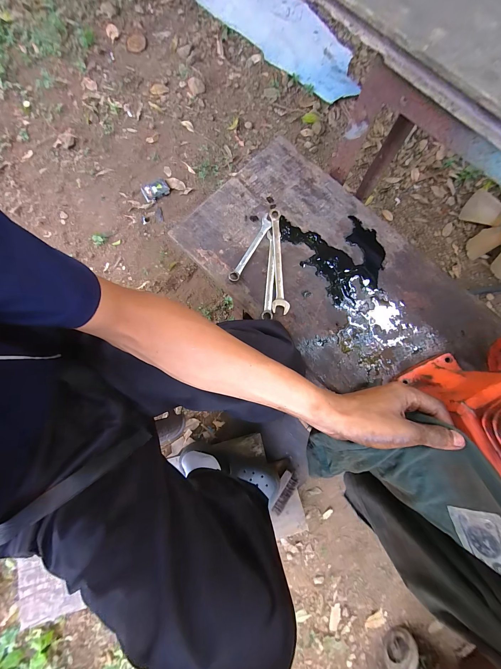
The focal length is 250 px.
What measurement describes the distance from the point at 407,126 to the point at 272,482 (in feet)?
3.053

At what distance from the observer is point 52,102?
0.935 meters

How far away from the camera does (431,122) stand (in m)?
0.317

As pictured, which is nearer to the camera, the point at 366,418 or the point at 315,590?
the point at 366,418

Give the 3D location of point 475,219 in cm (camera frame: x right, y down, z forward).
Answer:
(80.5, -40.9, 89.1)

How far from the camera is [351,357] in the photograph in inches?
16.16

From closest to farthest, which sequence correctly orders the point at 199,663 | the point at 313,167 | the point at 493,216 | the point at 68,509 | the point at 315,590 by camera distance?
the point at 199,663 < the point at 68,509 < the point at 313,167 < the point at 315,590 < the point at 493,216

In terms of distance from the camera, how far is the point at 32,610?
2.021 feet

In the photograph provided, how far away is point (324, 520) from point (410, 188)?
119.9cm

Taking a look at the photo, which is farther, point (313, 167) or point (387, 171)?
point (387, 171)

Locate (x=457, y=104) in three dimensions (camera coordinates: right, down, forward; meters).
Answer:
(0.230, -0.254, 0.277)

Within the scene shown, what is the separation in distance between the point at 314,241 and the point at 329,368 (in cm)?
22.2

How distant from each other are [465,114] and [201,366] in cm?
40.4

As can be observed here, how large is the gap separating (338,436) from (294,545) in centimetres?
70.4

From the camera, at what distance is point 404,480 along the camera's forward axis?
0.263 m

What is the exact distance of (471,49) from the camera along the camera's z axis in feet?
0.860

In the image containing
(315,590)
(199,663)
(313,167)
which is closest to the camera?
(199,663)

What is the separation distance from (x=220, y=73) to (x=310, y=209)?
1030mm

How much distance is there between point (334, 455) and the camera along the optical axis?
33.7 centimetres

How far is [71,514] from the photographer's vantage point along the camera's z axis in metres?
0.309

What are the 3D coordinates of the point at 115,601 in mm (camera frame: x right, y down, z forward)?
(-133, 262, 246)

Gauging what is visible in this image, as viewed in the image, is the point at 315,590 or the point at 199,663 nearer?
the point at 199,663

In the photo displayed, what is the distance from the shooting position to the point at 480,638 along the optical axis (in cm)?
20.7
